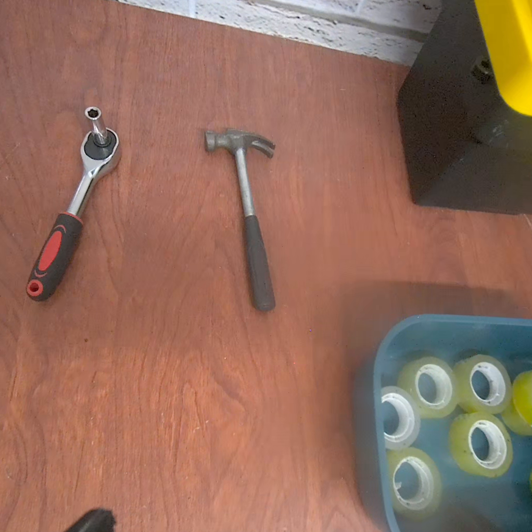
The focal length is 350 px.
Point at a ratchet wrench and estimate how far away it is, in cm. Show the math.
Location: (100, 146)
Endpoints: (47, 298), (104, 126)
Span in pixels = √((104 - 47)² + (298 - 126)²) = 181 px
Physical span ≈ 14.3 cm
Distance from the camera = focal length · physical span / span in pixels = 350 · 14.3 / 181 = 27.7 cm
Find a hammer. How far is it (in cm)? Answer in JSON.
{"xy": [235, 139], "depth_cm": 33.0}
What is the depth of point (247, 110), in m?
0.36
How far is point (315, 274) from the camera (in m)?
0.33
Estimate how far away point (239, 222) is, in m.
0.33
